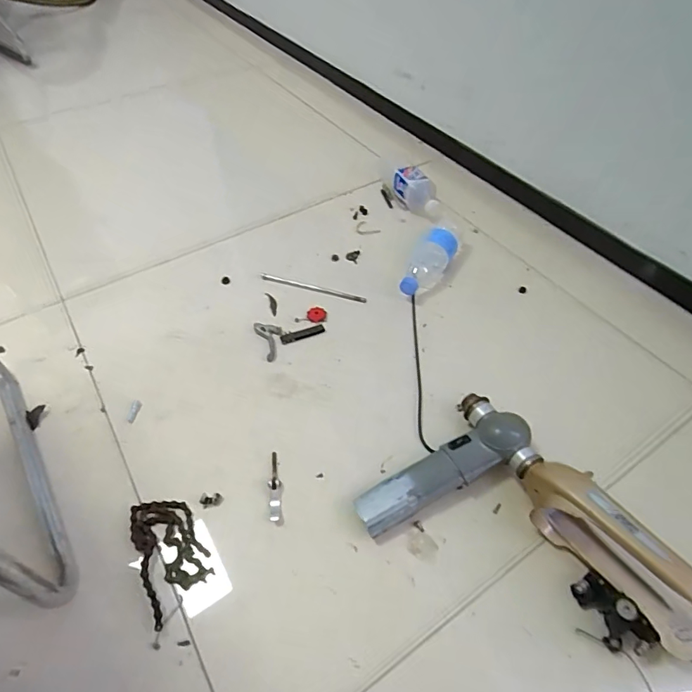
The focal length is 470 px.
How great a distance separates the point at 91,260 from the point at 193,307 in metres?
1.390

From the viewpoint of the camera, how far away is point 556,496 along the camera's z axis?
55.6 centimetres

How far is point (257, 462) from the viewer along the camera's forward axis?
665mm

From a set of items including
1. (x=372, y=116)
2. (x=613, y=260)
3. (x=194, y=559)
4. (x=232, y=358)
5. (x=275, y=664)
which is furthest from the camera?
(x=372, y=116)

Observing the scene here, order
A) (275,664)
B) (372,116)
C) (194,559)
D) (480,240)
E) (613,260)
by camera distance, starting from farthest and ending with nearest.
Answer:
(372,116) > (480,240) > (613,260) > (194,559) > (275,664)

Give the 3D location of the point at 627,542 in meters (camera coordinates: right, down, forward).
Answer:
(0.298, 0.208, 0.496)

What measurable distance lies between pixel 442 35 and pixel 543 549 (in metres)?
1.039

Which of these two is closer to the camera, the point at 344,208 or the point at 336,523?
the point at 336,523

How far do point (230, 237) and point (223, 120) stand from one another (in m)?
1.162

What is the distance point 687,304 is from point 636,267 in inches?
4.24

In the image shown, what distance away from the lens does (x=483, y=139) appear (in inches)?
48.09

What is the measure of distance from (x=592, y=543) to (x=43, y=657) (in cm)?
64.9

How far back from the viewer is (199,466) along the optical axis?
0.661 m

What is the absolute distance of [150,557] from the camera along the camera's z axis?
576 mm

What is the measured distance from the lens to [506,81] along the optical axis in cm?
104.6

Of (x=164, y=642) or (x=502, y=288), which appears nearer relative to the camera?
(x=164, y=642)

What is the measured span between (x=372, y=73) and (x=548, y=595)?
1342 millimetres

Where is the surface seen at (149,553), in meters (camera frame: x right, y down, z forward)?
(-0.244, 0.257, 0.580)

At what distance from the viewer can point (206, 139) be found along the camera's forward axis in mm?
1985

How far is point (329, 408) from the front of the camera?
72.6 centimetres

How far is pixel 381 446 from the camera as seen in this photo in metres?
0.685

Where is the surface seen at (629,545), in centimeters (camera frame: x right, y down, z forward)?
(29.9, 21.1, 49.4)

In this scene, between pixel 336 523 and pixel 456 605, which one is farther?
pixel 336 523
